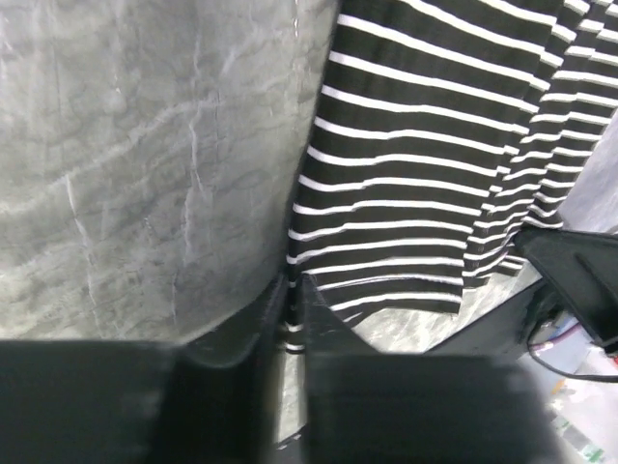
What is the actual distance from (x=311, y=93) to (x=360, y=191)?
45mm

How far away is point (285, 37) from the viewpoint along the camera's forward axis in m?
0.105

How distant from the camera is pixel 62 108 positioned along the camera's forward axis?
0.085m

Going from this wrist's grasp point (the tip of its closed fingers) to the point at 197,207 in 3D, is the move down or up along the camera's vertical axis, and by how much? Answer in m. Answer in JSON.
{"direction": "up", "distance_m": 0.026}

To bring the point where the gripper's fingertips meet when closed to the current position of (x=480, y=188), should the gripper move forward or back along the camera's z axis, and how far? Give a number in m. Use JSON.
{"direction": "forward", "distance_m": 0.029}

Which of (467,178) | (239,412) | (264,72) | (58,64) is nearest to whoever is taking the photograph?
(239,412)

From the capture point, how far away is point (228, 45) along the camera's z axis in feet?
0.322

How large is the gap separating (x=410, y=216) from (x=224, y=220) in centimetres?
8.6

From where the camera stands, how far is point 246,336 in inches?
3.27

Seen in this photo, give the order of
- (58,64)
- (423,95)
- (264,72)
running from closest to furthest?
(58,64)
(264,72)
(423,95)

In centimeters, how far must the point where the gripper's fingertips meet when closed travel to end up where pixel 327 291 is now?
2.5

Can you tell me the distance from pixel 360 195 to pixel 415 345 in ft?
0.508

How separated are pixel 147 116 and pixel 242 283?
70mm

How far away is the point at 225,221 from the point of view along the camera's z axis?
0.125 metres

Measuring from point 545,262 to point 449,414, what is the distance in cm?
25.0

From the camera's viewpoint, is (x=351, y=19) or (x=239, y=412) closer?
(x=239, y=412)

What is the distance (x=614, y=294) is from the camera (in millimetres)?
219

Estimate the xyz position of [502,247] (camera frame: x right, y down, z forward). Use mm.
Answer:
(125, 9, 241)

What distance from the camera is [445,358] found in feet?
0.110

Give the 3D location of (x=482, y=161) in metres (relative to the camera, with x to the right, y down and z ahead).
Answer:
(0.078, -0.033, 0.169)

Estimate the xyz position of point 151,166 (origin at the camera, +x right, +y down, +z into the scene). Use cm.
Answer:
(-4.3, -1.9, 10.3)

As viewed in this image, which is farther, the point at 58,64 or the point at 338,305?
the point at 338,305

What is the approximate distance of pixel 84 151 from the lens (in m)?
0.092

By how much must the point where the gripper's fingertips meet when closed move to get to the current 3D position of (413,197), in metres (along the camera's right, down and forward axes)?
(0.052, -0.034, 0.014)

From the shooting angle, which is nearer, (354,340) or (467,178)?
(354,340)

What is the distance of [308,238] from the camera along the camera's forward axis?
0.477ft

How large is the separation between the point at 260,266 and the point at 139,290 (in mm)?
43
